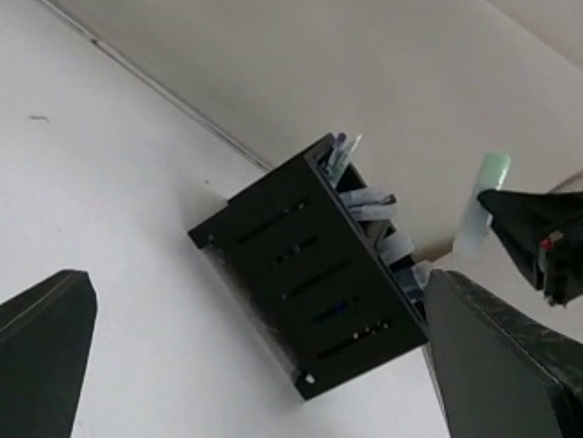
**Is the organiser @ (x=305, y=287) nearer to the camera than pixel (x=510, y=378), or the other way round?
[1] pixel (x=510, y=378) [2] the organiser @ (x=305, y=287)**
[1]

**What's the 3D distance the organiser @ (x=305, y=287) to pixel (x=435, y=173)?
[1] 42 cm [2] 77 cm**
[1]

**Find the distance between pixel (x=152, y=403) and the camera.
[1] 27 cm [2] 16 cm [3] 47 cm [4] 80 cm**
[3]

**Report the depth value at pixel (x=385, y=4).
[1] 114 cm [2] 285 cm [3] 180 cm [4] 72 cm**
[4]

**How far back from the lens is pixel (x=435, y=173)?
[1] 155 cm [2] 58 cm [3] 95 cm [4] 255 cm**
[3]

